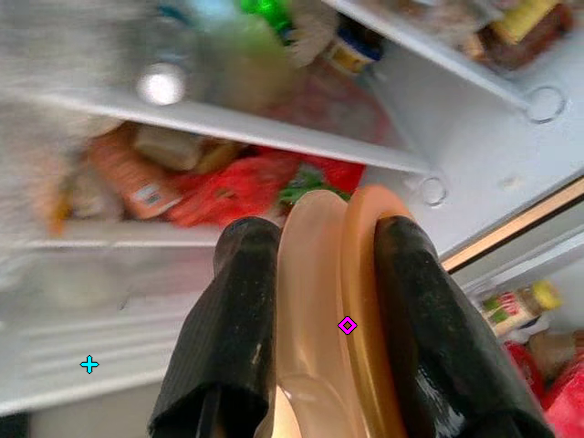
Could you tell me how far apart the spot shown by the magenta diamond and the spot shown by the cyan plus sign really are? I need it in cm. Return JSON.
{"estimate_cm": 67.8}
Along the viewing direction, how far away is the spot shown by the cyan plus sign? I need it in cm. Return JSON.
{"estimate_cm": 60.5}
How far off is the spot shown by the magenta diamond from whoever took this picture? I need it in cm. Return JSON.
{"estimate_cm": 6.7}
